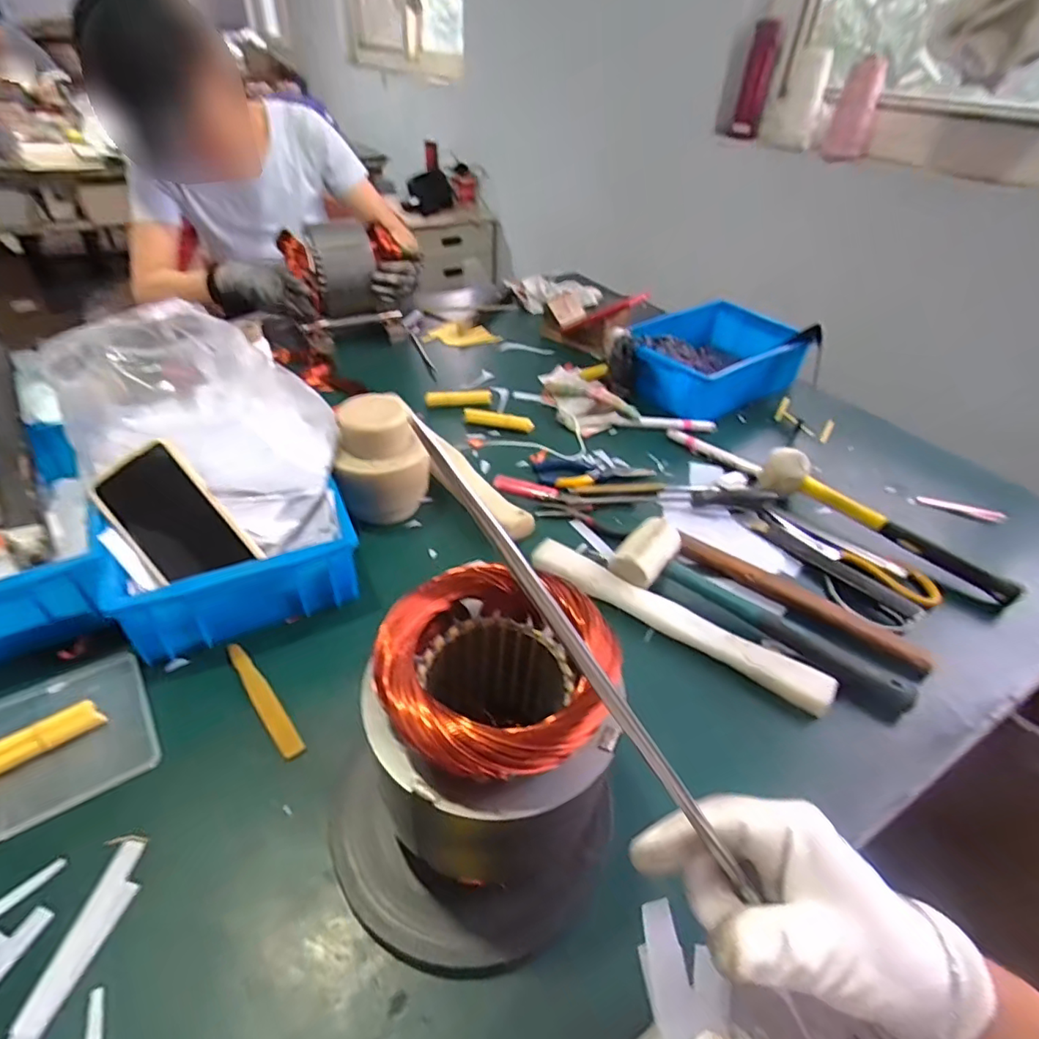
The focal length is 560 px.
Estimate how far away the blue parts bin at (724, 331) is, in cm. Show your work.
Edge pixels: (634, 347), (822, 340)
Physical size parallel to the image plane ≈ 31.8 cm
Size in pixels = √((822 − 634)² + (347 − 340)²) = 188 px
Depth = focal length × physical size / size in pixels = 560 × 31.8 / 188 = 94.7 cm
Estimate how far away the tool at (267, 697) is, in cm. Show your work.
Edge pixels: (231, 644), (297, 757)
Physical size parallel to the image plane ≈ 10.9 cm
Size in pixels = √((297 − 231)² + (757 − 644)²) = 131 px
Depth = focal length × physical size / size in pixels = 560 × 10.9 / 131 = 46.6 cm
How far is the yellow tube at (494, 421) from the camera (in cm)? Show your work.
Edge pixels: (463, 415), (535, 427)
Physical size parallel to the image plane ≈ 10.6 cm
Size in pixels = √((535 − 463)² + (427 − 415)²) = 73 px
Depth = focal length × physical size / size in pixels = 560 × 10.6 / 73 = 81.3 cm
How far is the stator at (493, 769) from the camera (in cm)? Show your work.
Edge pixels: (505, 569), (430, 972)
Physical size parallel to the image plane ≈ 25.7 cm
Size in pixels = √((505 − 430)² + (972 − 569)²) = 410 px
Depth = focal length × physical size / size in pixels = 560 × 25.7 / 410 = 35.1 cm
